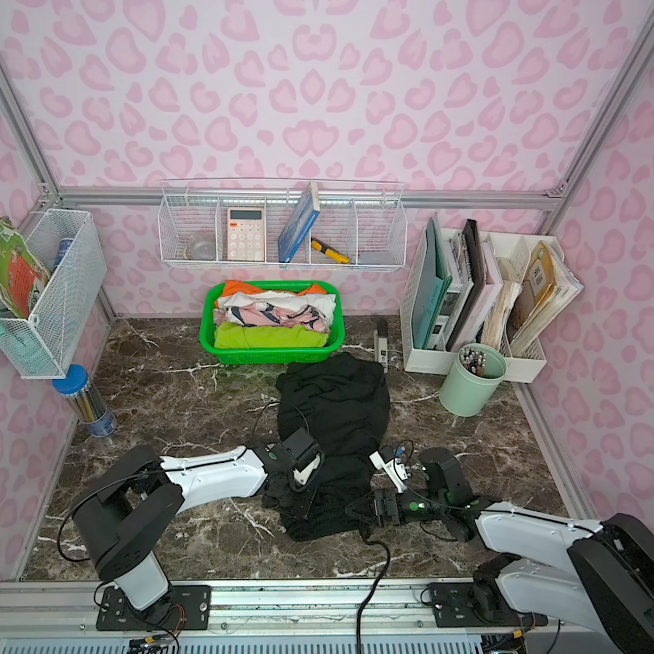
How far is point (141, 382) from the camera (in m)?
1.09
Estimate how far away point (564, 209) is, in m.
0.97
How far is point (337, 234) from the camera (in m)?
1.06
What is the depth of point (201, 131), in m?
0.88
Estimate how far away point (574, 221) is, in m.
0.96
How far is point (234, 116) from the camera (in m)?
0.86
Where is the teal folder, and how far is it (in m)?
(434, 287), 0.886 m
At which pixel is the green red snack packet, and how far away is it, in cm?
(19, 275), 77.7 cm
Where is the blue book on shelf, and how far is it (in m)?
(305, 218), 0.877 m
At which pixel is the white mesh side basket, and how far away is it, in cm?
(41, 345), 74.5 cm
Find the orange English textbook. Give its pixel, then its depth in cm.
(542, 262), 102.7 cm
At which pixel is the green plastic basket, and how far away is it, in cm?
(208, 294), 117.7 cm
